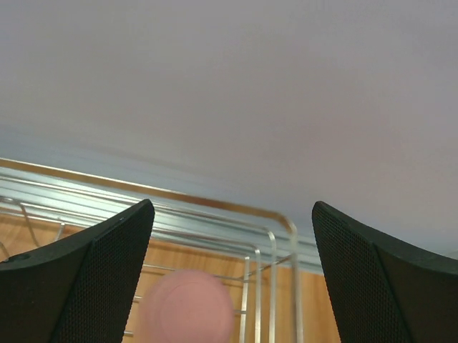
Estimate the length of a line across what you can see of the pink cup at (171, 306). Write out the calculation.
Real span ≈ 5.6 cm
Edge pixels: (139, 306), (232, 306)
Apparent span = 232 - 139 = 93 px
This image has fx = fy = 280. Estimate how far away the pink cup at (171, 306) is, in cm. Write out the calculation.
Depth = focal length · real span / apparent span = 280 · 5.6 / 93 = 16.9 cm
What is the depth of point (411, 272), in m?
0.068
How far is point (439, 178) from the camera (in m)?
0.264
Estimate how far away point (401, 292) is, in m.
0.071
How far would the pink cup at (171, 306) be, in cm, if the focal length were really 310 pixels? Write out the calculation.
Depth = focal length · real span / apparent span = 310 · 5.6 / 93 = 18.7 cm
